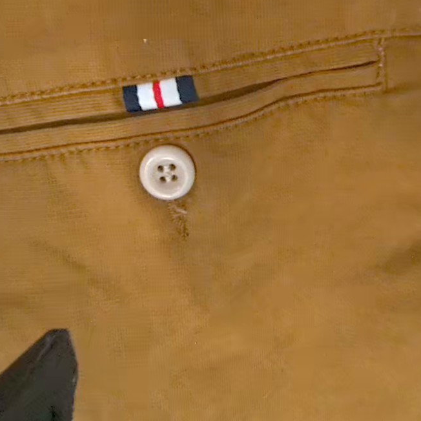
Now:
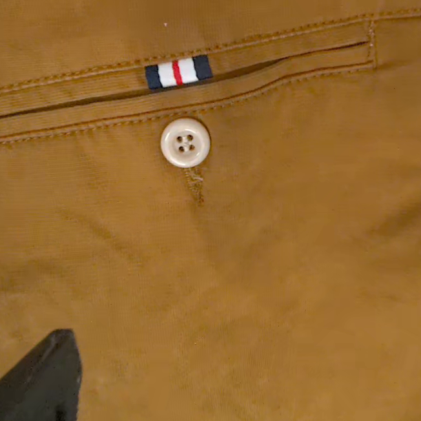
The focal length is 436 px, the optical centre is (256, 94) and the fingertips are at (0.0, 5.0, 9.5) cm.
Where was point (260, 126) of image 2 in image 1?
[252, 154]
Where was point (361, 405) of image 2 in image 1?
out of view
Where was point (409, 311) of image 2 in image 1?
[417, 355]
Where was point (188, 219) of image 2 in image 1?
[171, 254]
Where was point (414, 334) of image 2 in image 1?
out of view
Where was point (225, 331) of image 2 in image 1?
[212, 371]
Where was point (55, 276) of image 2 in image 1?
[26, 311]
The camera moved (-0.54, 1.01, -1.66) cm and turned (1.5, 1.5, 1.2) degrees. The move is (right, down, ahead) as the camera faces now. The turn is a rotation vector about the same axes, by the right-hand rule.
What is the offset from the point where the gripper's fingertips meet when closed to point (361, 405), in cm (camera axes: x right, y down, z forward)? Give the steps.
Same point in image 1: out of view, so can't triangulate
Depth ≈ 18.3 cm
Right of the camera ≈ 4.4 cm
Down from the camera ≈ 12.3 cm
Offset = (right, down, depth) - fingertips = (4.4, 12.3, 18.3) - (0.0, 5.0, 9.5) = (4.4, 7.3, 8.8) cm
Between the fingers? no
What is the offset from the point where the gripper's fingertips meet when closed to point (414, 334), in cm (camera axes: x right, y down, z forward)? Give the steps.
Same point in image 1: out of view, so can't triangulate
Depth ≈ 17.7 cm
Right of the camera ≈ 6.4 cm
Down from the camera ≈ 9.1 cm
Offset = (right, down, depth) - fingertips = (6.4, 9.1, 17.7) - (0.0, 5.0, 9.5) = (6.4, 4.1, 8.2) cm
Between the fingers? no
